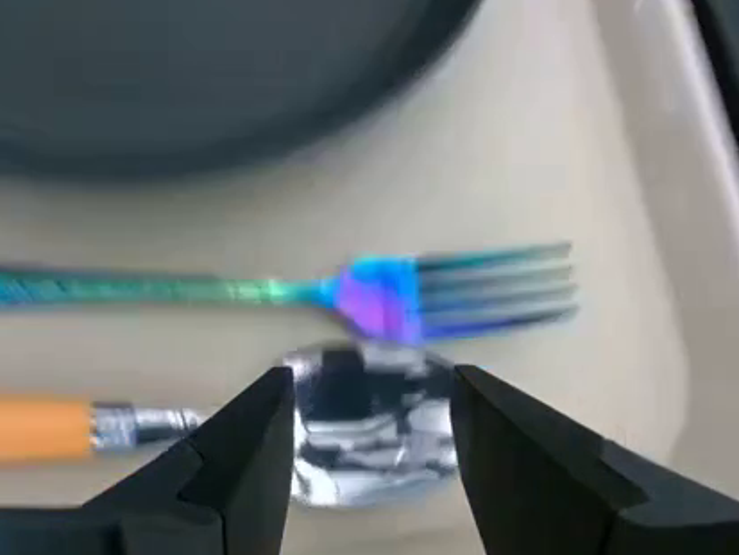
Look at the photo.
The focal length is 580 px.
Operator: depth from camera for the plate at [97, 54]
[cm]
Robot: 16.6 cm
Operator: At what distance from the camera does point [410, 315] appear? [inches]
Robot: 6.8 in
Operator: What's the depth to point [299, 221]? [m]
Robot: 0.174 m
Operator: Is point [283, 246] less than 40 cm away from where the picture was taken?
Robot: Yes
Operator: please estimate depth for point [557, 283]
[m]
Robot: 0.197 m
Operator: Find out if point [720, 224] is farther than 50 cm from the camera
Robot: No
